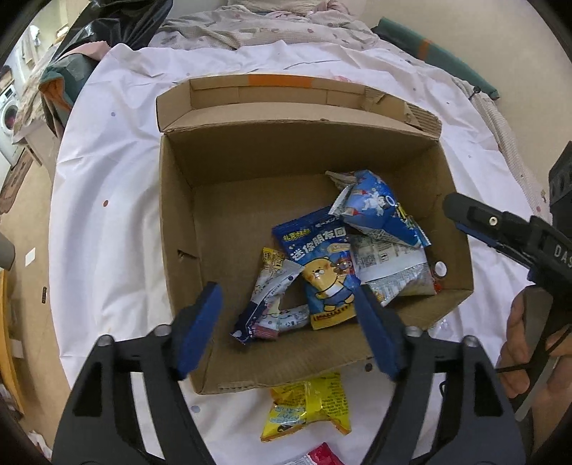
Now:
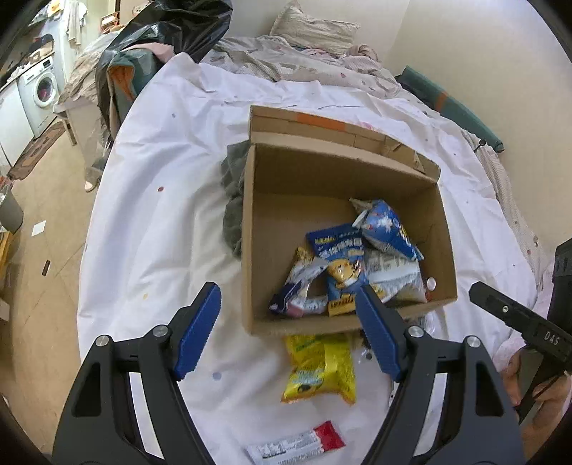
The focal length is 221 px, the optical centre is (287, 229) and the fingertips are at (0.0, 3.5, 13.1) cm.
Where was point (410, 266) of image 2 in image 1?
[413, 254]
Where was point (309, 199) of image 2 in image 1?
[272, 181]
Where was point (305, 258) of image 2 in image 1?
[273, 262]
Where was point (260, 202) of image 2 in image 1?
[208, 197]
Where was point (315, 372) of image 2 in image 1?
[296, 411]
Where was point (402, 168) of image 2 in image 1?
[389, 124]
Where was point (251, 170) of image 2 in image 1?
[167, 165]
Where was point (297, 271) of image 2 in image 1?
[263, 281]
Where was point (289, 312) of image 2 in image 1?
[259, 335]
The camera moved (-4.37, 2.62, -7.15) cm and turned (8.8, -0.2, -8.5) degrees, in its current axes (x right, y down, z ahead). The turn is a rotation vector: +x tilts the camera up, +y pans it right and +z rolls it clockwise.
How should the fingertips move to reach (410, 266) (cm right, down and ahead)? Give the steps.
Match in image 1: (413, 254)
Lens distortion: noticeable, but triangulation still works here
Corrected for the turn = (413, 254) rotated by (-8.8, 0.2, 8.5) degrees = (411, 309)
Shift in y = 309 - 266 = 43 px
Pixels from centre = 309 - 229 = 80 px
Depth = (focal length * move down - pixels from centre * move ahead) / shift = (221 * 2.62 - 80 * (-7.15)) / 43 = (579.02 - (-572)) / 43 = 1151.02 / 43 = 26.8 cm
Right of the camera ~ 17.0 cm
Down from the camera ~ 5.1 cm
Offset = (right, down, depth) - fingertips = (17.0, 5.1, 26.8) - (0.0, 3.5, 13.1) = (17.0, 1.6, 13.7) cm
Between the fingers? no
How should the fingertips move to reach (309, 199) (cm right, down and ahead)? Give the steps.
Match in image 1: (272, 181)
Lens distortion: small
Corrected for the turn = (272, 181) rotated by (-8.8, 0.2, 8.5) degrees = (278, 214)
Shift in x = 278 - 309 = -31 px
Pixels from centre = 278 - 287 = -9 px
Depth = (focal length * move right - pixels from centre * move ahead) / shift = (221 * (-4.37) - (-9) * (-7.15)) / (-31) = (-965.77 - 64.35) / (-31) = -1030.12 / (-31) = 33.2 cm
Right of the camera = (x - centre x) * depth / focal length = (309 - 287) * 33.2 / 221 = 3.3 cm
Down from the camera = (y - centre y) * depth / focal length = (199 - 229) * 33.2 / 221 = -4.5 cm
Offset = (right, down, depth) - fingertips = (3.3, -4.5, 33.2) - (0.0, 3.5, 13.1) = (3.3, -8.0, 20.1) cm
Between the fingers? no
